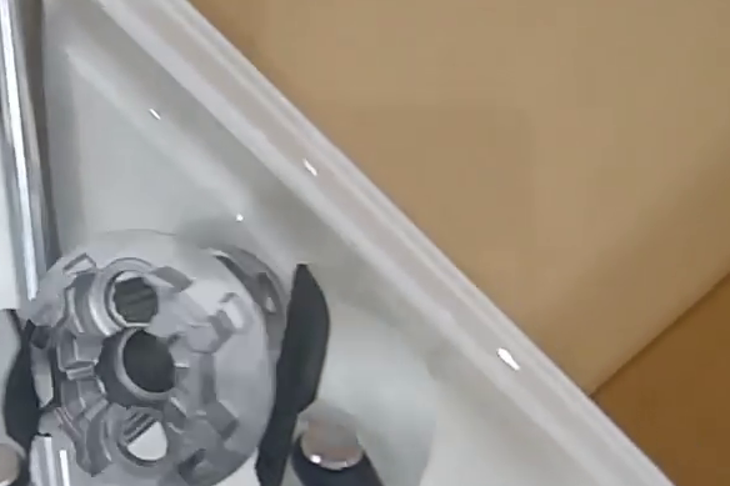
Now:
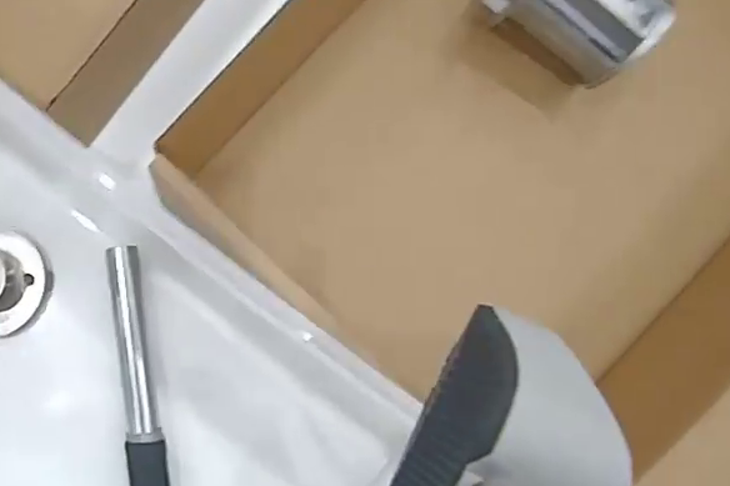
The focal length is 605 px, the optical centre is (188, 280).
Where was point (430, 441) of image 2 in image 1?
on the gripper
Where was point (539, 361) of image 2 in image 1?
moved
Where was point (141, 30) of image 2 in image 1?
out of view
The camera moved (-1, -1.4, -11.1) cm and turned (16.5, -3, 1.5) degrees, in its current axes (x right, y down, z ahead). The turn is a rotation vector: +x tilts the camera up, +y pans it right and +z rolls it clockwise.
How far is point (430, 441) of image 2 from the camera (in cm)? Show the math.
Match in image 1: it moves with the camera, so can't triangulate
Depth ≈ 9.5 cm
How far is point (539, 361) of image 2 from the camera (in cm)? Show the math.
Match in image 1: it moved, so can't triangulate
Depth ≈ 8.6 cm
